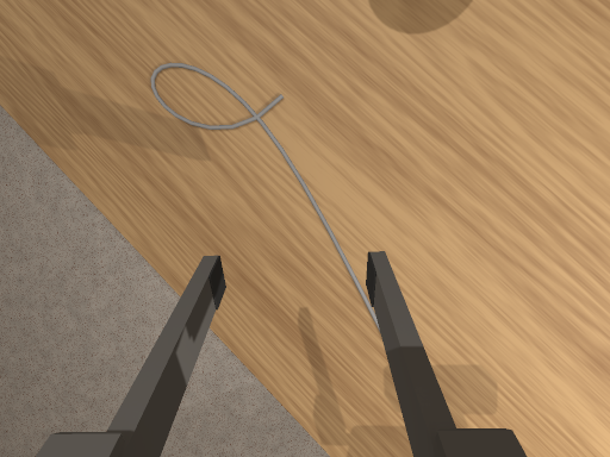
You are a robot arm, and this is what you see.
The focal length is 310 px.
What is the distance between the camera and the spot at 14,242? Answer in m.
1.584 meters.

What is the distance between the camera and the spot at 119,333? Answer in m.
1.486 meters.

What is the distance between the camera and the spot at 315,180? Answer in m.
0.272 meters.

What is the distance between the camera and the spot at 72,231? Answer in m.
1.478 meters.

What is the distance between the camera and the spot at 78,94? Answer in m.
0.324 meters.

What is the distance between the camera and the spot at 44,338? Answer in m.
1.621 meters.

